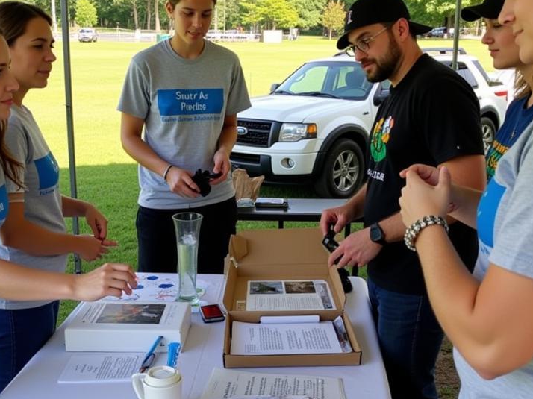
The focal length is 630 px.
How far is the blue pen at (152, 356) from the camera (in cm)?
161.6
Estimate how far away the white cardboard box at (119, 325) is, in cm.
169.5
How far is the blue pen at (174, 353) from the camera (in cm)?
159.8
